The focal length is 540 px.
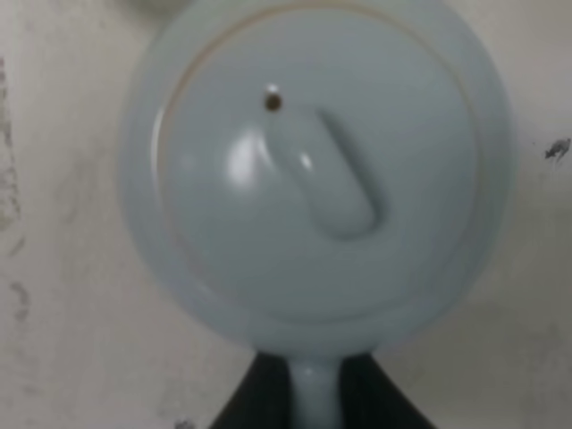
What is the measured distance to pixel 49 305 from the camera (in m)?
0.183

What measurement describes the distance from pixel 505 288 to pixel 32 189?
169 millimetres

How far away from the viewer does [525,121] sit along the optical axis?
0.621 feet

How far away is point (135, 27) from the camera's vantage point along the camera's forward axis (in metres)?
0.169

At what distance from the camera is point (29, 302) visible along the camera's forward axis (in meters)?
0.182

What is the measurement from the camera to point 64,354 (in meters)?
0.187

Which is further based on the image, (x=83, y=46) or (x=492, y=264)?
(x=492, y=264)

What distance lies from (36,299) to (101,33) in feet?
0.294

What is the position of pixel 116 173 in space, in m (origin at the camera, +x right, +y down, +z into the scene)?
(-0.055, -0.014, 0.177)

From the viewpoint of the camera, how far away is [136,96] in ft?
0.553

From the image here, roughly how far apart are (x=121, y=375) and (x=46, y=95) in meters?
0.098

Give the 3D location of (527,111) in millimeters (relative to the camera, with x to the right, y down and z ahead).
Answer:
(84, -37, 189)

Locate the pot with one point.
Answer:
[312,171]

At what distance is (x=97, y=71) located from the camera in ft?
0.561

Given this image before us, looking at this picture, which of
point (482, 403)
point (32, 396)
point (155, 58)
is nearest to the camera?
point (155, 58)

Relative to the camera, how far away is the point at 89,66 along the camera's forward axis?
17.0 cm

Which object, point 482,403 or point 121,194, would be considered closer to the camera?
point 121,194

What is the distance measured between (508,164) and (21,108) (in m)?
0.163
